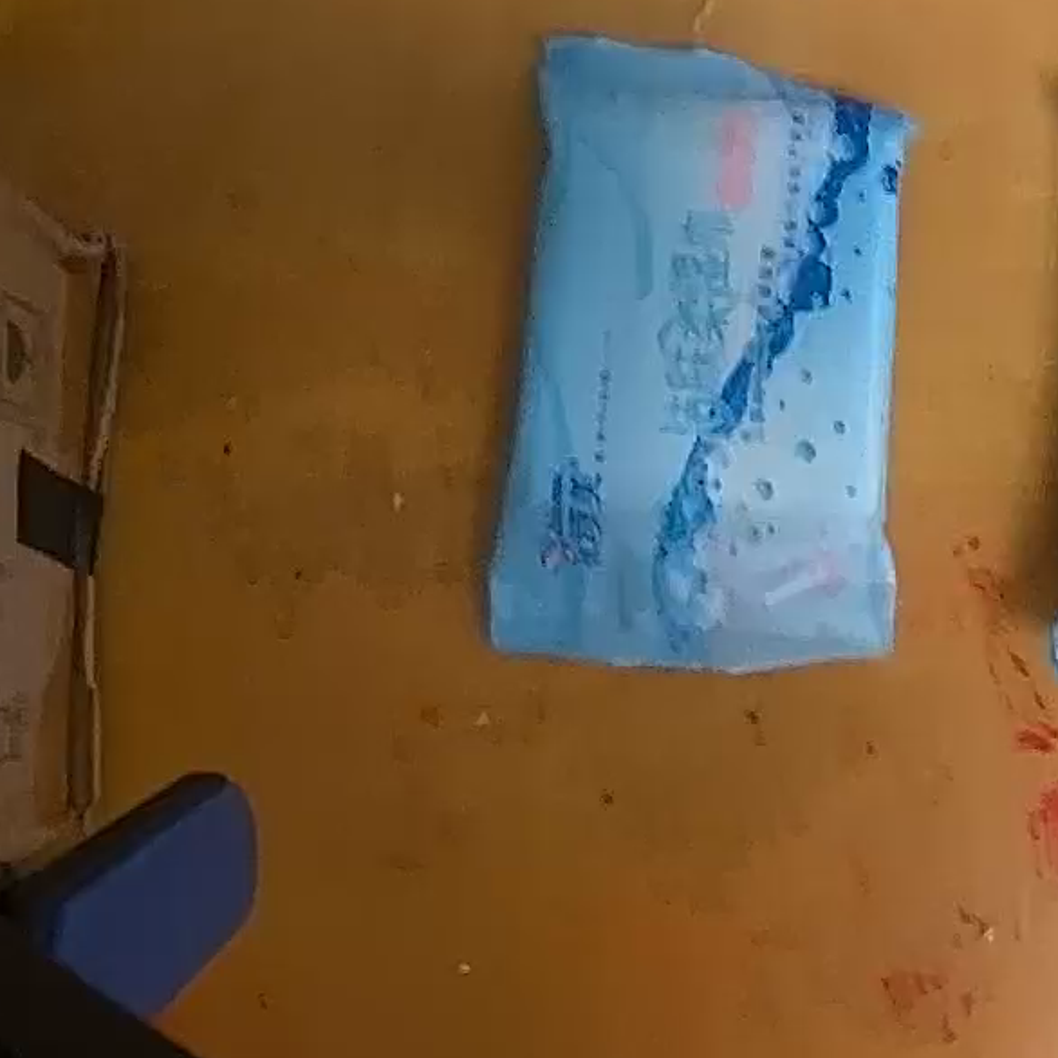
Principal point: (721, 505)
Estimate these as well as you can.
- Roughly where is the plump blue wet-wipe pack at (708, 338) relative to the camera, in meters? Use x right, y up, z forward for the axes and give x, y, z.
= [0.004, 0.025, 0.255]
